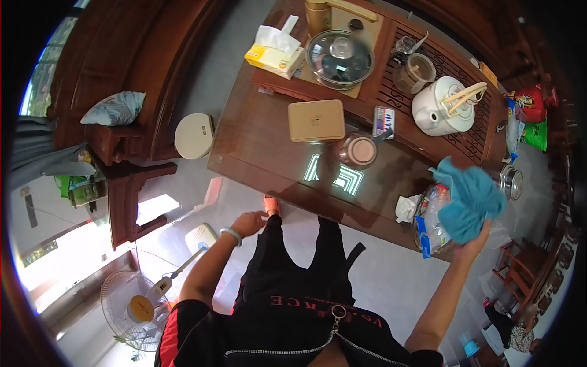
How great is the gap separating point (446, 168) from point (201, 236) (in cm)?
152.3

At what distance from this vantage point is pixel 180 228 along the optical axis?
1.395 metres

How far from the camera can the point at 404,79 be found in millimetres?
371

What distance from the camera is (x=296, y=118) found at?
0.413m

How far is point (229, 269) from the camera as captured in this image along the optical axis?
1.333m

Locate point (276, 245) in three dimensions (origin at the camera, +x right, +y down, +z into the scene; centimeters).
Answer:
(-8.5, 24.3, 75.2)

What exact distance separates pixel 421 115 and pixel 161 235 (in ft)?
7.084

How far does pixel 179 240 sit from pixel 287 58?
1.652 metres

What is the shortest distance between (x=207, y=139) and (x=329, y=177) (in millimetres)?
759

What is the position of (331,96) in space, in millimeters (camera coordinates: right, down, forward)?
(92, -247, 462)

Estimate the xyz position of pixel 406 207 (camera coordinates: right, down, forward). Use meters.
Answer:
(0.391, 0.072, 0.587)

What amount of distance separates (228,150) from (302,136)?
0.345 m

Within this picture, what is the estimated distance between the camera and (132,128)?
29.22 inches

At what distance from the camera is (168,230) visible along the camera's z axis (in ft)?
4.854

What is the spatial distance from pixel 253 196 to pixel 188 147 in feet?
1.914

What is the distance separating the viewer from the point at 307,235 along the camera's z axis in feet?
3.847

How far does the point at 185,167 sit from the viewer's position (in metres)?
1.222

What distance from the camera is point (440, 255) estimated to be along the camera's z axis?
52.5cm
